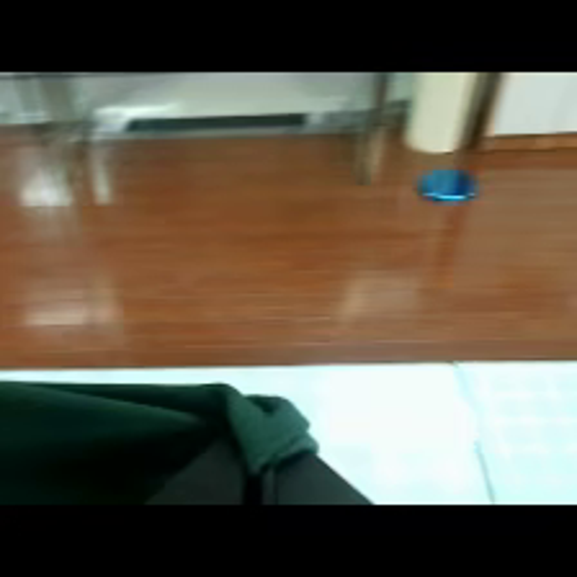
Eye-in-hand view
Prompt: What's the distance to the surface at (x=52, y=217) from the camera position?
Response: Approx. 1233 millimetres.

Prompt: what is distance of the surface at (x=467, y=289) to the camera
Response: Approx. 1053 millimetres.

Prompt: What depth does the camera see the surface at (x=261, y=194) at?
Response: Approx. 1275 millimetres.

